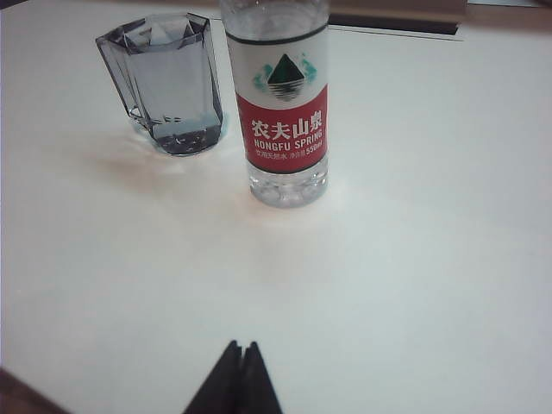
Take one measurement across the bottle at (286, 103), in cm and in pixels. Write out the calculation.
True size ≈ 5.7 cm
Endpoints: (238, 103), (326, 103)
Size in the image = 326 - 238 = 88 px
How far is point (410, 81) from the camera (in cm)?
43.5
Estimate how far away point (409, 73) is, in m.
0.450
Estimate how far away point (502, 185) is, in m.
0.298
